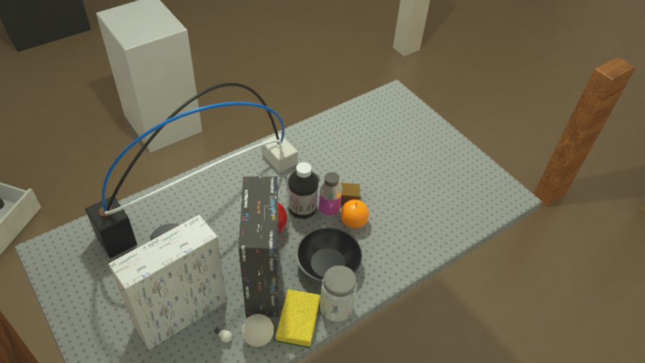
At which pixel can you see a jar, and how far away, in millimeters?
(337,293), 1019 millimeters

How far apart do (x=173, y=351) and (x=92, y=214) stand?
1.001 feet

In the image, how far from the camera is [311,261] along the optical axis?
1.177 m

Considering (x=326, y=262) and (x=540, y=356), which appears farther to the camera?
(x=540, y=356)

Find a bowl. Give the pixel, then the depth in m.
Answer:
(327,251), 1.195 m

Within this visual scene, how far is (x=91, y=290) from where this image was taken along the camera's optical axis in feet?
3.657

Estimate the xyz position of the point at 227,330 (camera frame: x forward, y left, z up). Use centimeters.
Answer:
(105.3, 17.2, -27.0)

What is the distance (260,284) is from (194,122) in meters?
1.730

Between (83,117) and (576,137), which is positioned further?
(83,117)

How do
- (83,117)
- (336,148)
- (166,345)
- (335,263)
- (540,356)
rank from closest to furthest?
(166,345)
(335,263)
(336,148)
(540,356)
(83,117)

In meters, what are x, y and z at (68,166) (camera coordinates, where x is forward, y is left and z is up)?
(2.504, 1.093, 0.066)

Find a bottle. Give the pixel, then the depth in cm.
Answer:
(302, 191), 118.6 cm

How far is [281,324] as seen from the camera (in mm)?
1058

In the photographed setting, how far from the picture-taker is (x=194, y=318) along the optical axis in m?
1.075

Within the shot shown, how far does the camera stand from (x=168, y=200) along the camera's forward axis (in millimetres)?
1269

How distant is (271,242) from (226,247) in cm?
28.8

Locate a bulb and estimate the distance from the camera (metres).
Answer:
[223,334], 1.046 metres

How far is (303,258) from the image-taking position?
1165mm

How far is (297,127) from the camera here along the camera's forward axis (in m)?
1.441

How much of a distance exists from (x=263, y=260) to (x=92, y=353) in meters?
0.366

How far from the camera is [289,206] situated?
1.247 meters
